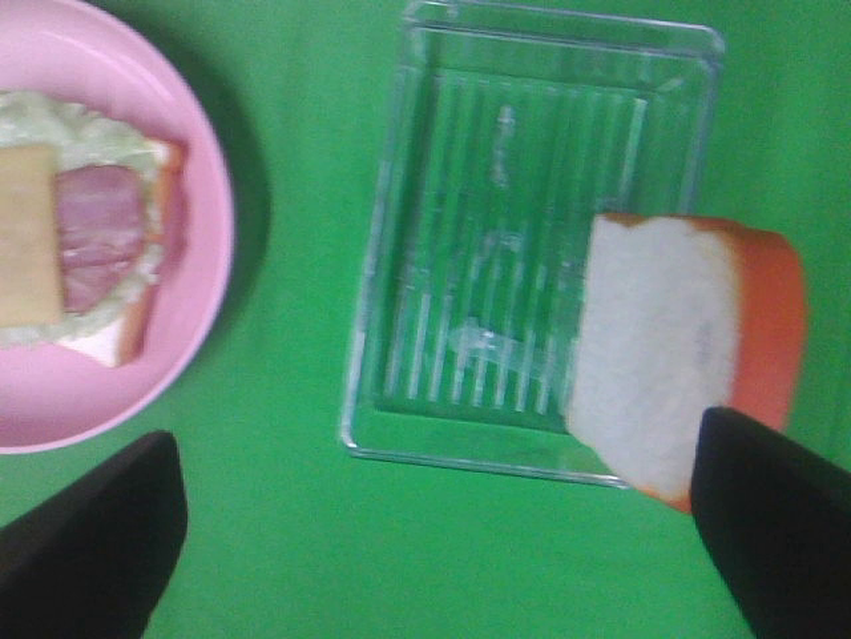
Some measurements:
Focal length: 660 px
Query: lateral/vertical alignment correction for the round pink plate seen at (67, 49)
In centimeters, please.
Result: Left: 15.8 cm; up: 6.8 cm.
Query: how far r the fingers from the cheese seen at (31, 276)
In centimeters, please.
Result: 25.3 cm.
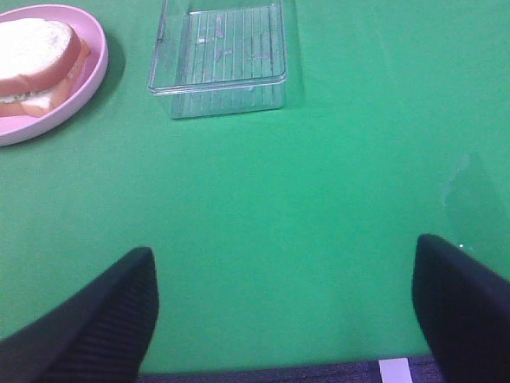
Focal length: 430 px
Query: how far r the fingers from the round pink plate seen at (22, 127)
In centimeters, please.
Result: 36.3 cm.
